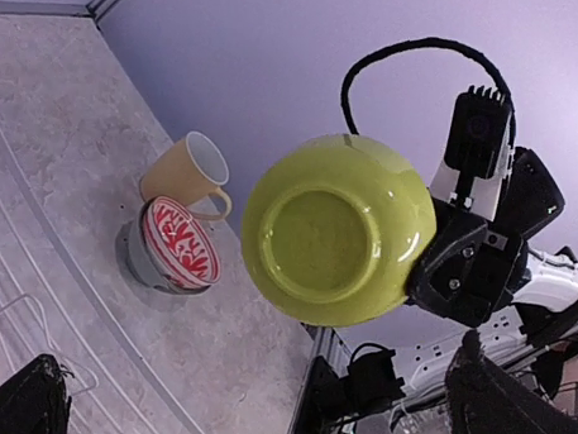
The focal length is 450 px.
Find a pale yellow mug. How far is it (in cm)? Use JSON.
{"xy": [190, 173], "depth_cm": 55.1}
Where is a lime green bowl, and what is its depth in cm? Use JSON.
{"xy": [339, 220], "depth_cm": 20.3}
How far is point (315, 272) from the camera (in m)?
0.21
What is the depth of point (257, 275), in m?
0.23
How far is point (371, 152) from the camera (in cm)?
21.5
